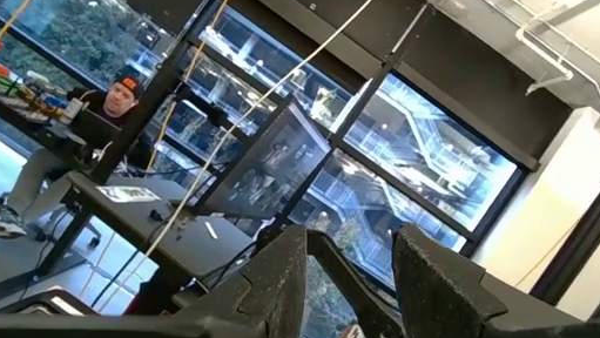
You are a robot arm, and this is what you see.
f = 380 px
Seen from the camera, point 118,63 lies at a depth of 3284 millimeters.
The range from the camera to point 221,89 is 3369 millimeters.
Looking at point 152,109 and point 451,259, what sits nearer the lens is point 451,259.
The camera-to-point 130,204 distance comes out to 1084 millimeters.
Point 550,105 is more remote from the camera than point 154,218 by 2220 millimeters.
